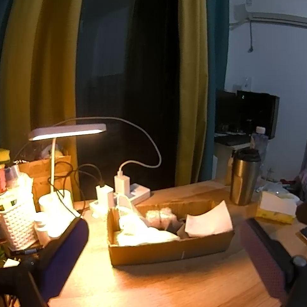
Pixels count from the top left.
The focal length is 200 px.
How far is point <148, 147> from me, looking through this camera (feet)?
3.7ft
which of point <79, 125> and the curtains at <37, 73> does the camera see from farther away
the curtains at <37, 73>
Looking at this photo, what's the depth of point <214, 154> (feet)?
4.5ft
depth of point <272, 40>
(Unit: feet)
5.3ft
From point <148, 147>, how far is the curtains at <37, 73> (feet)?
2.5ft
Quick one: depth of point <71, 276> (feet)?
1.0ft
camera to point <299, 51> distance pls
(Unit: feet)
4.8ft
